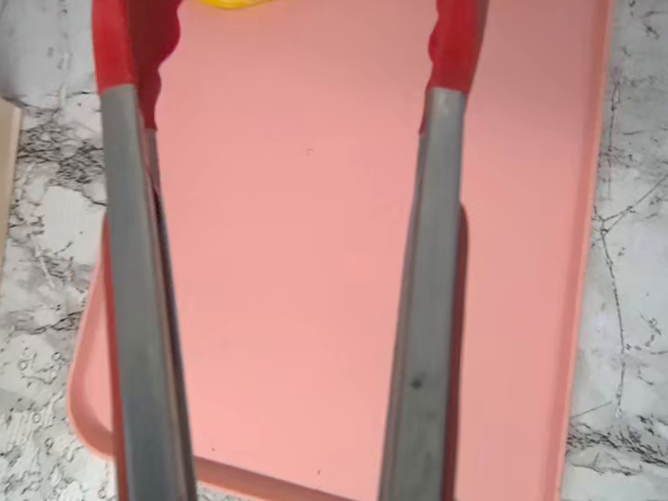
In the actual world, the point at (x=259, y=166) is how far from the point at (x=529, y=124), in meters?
0.159 m
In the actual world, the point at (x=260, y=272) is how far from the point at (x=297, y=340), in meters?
0.042 m
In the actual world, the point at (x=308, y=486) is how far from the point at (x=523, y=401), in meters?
0.122 m
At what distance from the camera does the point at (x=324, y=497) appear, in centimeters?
32.7 cm
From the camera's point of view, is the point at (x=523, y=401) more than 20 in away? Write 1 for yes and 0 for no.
0
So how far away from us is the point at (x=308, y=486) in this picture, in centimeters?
32.9 cm
